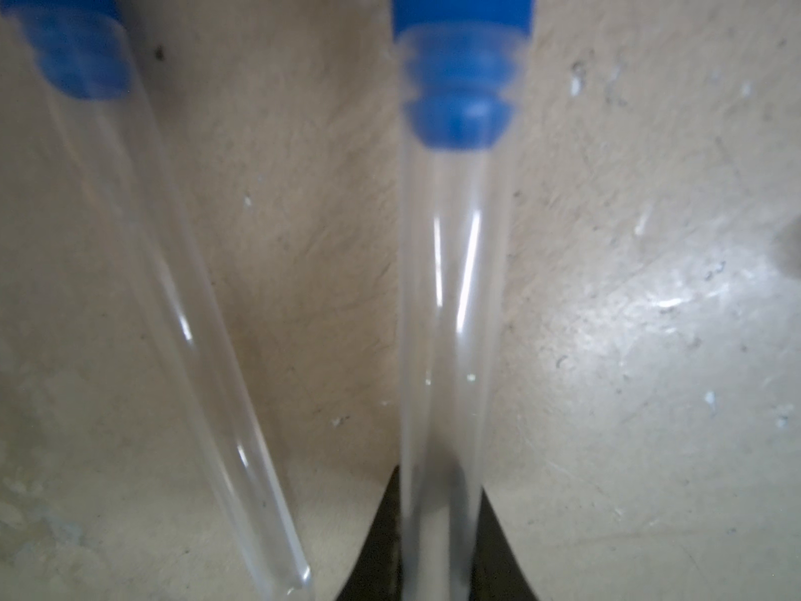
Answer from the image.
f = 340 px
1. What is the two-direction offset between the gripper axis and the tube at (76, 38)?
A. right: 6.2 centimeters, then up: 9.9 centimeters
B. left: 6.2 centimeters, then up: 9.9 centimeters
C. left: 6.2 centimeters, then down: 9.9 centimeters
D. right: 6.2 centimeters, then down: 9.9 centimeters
B
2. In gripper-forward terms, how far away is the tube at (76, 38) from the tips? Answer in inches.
0.3 inches
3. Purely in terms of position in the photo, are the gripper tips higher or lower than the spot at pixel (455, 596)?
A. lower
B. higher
B
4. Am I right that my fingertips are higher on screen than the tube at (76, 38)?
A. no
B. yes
A
